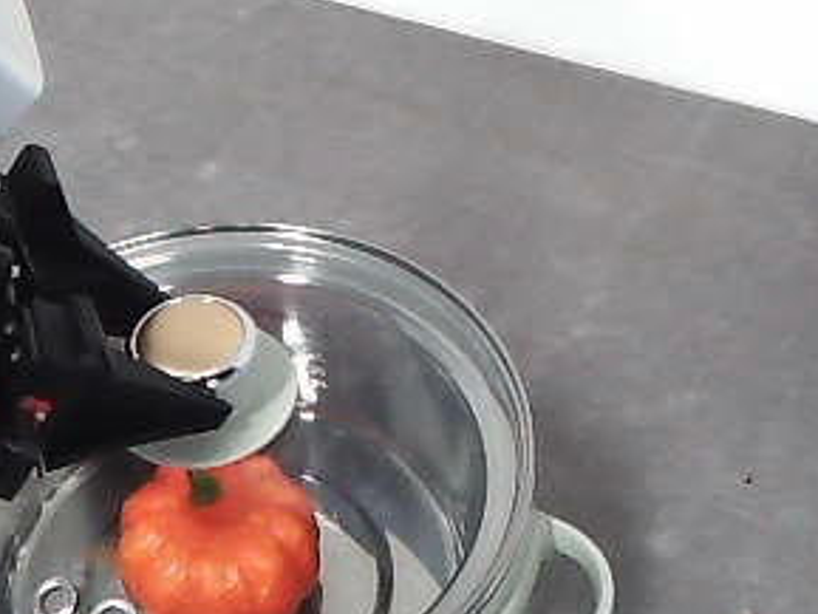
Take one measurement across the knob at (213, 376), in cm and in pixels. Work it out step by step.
Physical size: about 6.0 cm
Edges: (213, 295), (213, 465)
Size in the image = 465 - 295 = 170 px
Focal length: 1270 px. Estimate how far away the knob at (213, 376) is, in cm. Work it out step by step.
Depth = focal length * physical size / size in the image = 1270 * 6.0 / 170 = 44.8 cm
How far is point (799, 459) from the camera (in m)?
0.628
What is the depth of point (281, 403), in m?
0.455
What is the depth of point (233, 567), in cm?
48.8
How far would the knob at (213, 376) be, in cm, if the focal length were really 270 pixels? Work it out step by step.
Depth = focal length * physical size / size in the image = 270 * 6.0 / 170 = 9.5 cm
